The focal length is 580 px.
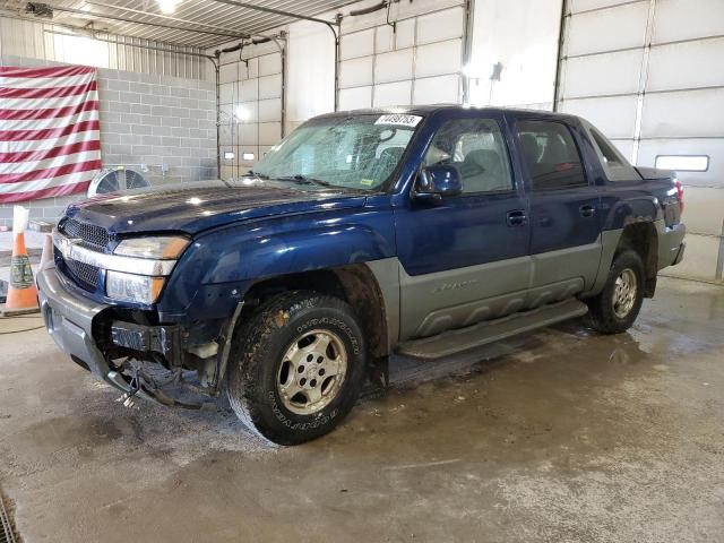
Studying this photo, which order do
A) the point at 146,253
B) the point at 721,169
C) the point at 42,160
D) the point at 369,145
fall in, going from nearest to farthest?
1. the point at 146,253
2. the point at 369,145
3. the point at 721,169
4. the point at 42,160

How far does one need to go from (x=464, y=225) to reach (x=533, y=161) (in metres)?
0.90

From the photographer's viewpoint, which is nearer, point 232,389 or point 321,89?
point 232,389

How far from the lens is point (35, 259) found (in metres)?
7.91

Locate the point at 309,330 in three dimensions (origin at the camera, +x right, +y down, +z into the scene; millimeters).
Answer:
(-261, 295, 2900)

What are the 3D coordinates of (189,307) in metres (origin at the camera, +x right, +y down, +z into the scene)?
(-0.74, 0.15, 2.50)

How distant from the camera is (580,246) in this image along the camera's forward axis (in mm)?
4219

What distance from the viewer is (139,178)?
30.1 feet

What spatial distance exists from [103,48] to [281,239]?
1748cm

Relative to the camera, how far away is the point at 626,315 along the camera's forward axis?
198 inches

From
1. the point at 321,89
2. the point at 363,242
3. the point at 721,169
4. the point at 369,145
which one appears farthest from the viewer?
the point at 321,89

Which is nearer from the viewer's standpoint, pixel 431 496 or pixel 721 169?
pixel 431 496

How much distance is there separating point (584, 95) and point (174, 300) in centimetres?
817

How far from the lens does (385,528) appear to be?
235 centimetres

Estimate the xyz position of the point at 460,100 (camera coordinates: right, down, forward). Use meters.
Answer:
(1.78, -3.08, 10.52)

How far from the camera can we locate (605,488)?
8.79 ft

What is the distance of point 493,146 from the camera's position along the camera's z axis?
375cm

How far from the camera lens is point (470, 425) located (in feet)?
10.8

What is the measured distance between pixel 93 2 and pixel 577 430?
1417 cm

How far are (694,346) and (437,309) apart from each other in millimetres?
2767

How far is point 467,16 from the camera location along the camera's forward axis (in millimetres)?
10164

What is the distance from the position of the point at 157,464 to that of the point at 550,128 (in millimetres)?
3356

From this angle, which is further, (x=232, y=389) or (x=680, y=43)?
(x=680, y=43)
